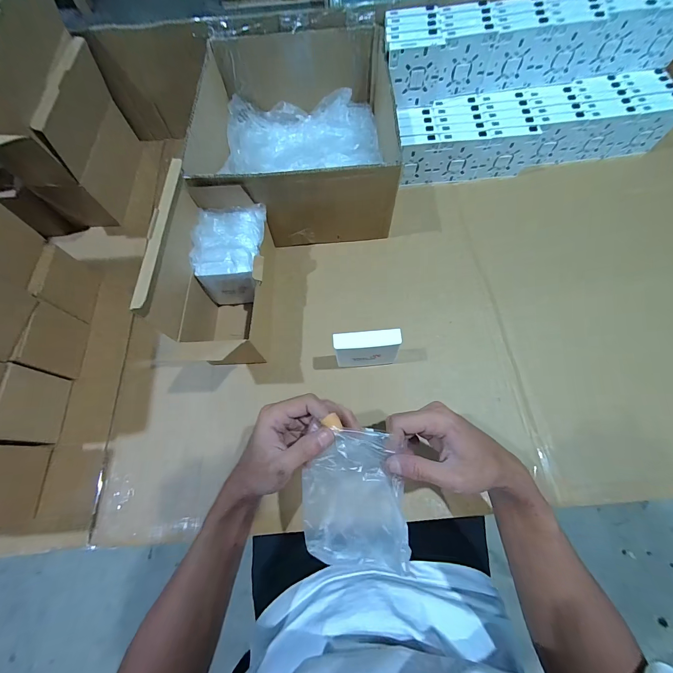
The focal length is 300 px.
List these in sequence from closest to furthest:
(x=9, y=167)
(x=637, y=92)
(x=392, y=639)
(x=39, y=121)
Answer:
1. (x=392, y=639)
2. (x=39, y=121)
3. (x=9, y=167)
4. (x=637, y=92)

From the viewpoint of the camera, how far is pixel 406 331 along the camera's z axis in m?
0.47

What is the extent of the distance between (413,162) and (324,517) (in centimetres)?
57.2

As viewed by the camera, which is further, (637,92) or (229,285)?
(637,92)

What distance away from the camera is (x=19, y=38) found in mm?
417

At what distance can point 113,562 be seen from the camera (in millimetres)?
996

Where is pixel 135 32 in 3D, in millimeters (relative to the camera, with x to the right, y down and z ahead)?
(-340, -514, 505)

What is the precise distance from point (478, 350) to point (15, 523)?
2.142 feet

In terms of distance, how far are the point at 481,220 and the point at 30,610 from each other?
1.74 meters

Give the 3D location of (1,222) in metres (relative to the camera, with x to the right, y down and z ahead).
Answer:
(-0.427, -0.145, 0.380)

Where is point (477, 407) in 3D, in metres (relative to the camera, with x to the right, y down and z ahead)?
(0.201, 0.101, 0.427)

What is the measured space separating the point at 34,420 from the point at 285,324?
14.18 inches

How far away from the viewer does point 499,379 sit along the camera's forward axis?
44.2cm

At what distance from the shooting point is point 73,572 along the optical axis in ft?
3.26

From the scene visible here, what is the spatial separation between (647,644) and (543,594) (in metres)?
1.22

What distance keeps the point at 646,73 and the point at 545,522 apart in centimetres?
79.0

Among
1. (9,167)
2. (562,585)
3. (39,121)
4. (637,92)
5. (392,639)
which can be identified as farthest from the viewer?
(637,92)

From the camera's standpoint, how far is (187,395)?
44.3 cm

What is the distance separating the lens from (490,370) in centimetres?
44.7

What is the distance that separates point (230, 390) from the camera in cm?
45.2

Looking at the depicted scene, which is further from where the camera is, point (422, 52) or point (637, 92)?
point (637, 92)

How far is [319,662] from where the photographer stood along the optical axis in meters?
0.29

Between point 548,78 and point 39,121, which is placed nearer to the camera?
point 39,121
